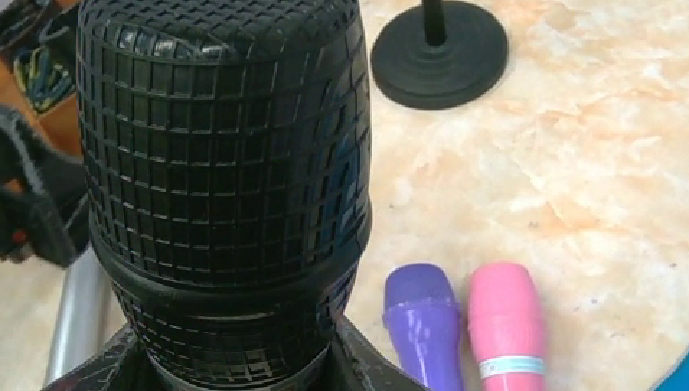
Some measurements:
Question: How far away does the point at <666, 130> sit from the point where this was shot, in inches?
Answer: 18.9

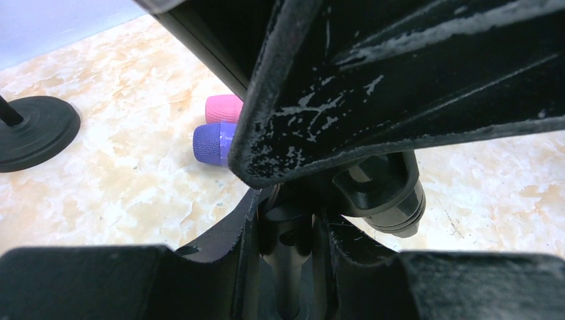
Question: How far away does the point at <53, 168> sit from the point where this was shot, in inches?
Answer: 12.4

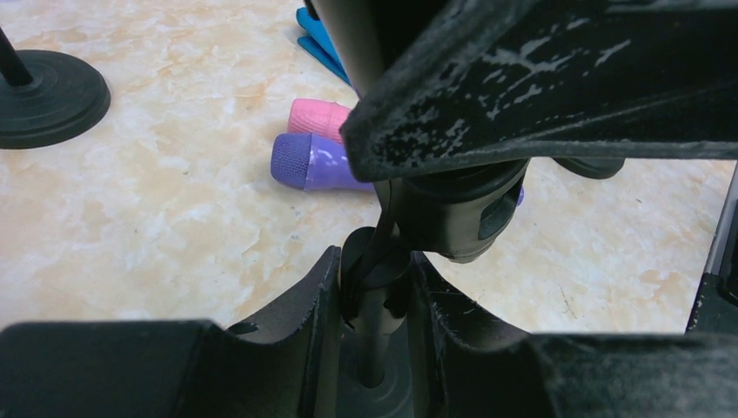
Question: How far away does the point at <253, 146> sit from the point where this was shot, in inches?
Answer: 13.8

